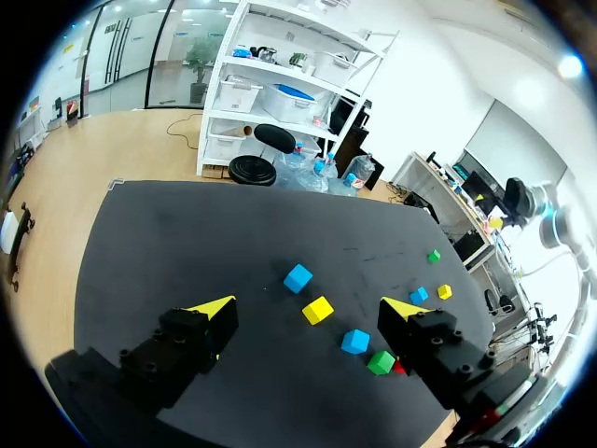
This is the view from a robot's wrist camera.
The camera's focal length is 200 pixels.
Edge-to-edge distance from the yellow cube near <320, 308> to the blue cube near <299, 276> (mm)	28 mm
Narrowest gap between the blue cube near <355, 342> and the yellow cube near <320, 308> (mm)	45 mm
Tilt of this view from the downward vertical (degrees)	48 degrees
